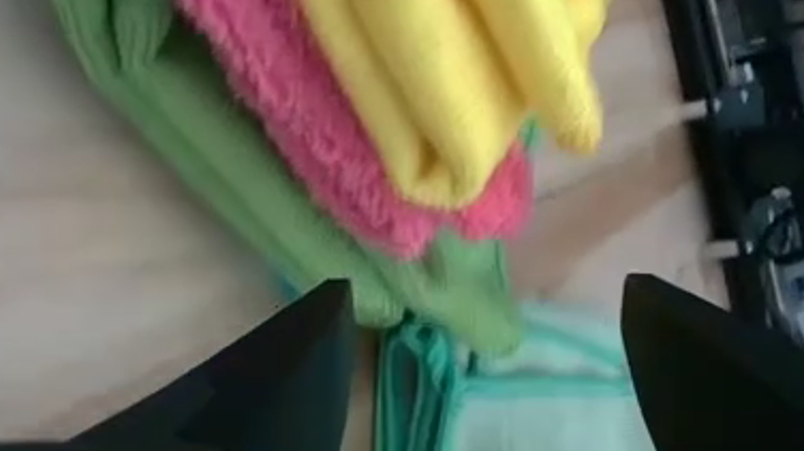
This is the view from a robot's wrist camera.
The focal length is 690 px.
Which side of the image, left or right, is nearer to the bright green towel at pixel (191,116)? left
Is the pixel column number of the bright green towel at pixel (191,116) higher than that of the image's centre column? no
